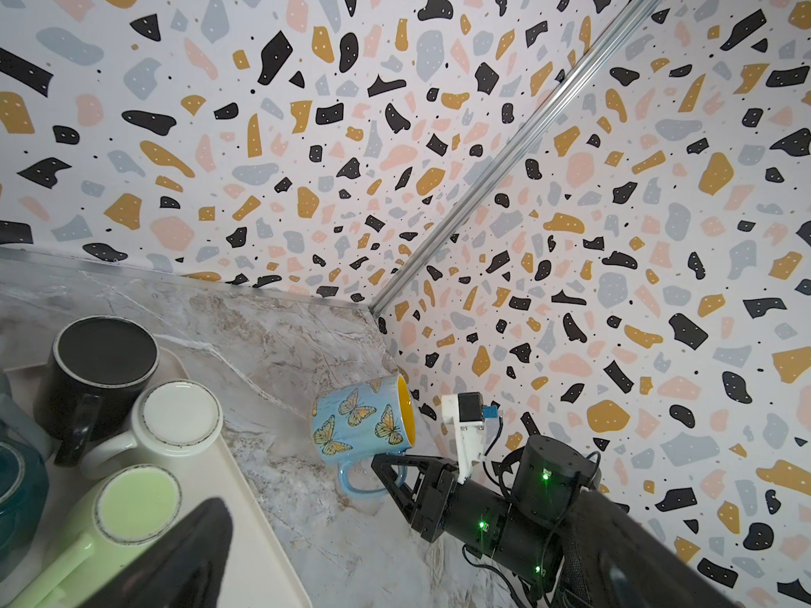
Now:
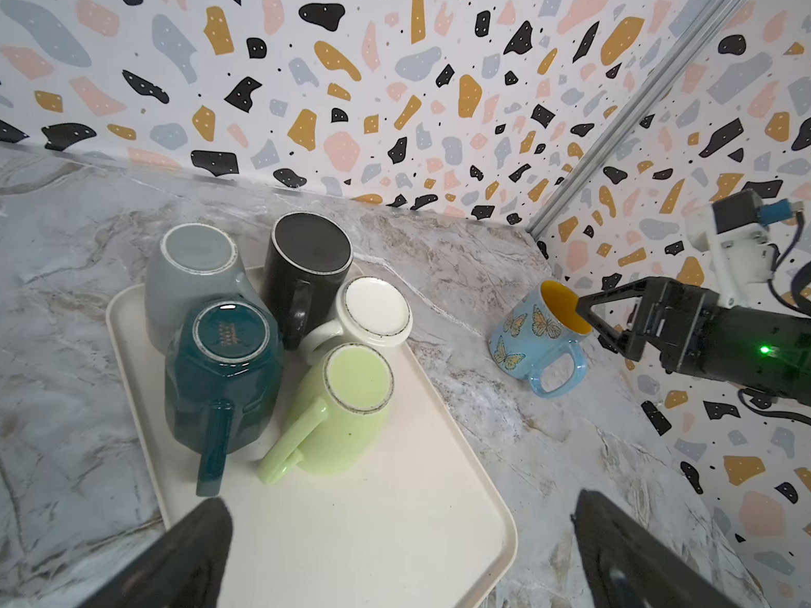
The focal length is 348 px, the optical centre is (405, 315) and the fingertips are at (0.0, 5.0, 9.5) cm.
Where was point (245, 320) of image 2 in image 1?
out of view
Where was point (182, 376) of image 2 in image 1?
out of view
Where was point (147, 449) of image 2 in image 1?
out of view
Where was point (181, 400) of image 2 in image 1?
out of view
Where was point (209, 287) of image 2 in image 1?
out of view
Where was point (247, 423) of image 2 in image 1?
out of view
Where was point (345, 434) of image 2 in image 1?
[116, 566]
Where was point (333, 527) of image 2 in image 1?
out of view
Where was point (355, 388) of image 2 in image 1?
[131, 518]
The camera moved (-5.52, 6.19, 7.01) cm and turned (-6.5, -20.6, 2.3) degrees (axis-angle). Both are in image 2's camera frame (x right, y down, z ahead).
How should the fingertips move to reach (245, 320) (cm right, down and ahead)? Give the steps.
Same point in image 1: out of view, so can't triangulate
Depth ≈ 23.8 cm
Right of the camera = (x - centre x) · depth / focal length = (245 - 405) · 23.8 / 348 = -10.9 cm
Down from the camera = (y - centre y) · depth / focal length = (320 - 315) · 23.8 / 348 = 0.3 cm
From the fingertips = (right, down, depth) - fingertips = (-10.9, 0.3, 23.8) - (0.0, 5.0, 9.5) = (-10.9, -4.7, 14.3) cm
Between the fingers? no
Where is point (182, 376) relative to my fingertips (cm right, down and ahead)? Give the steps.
Same point in image 1: out of view, so can't triangulate
Depth ≈ 22.2 cm
Right of the camera ≈ -14.2 cm
Down from the camera ≈ 3.6 cm
From the fingertips = (right, down, depth) - fingertips = (-14.2, 3.6, 22.2) - (0.0, 5.0, 9.5) = (-14.2, -1.4, 12.7) cm
Between the fingers? no
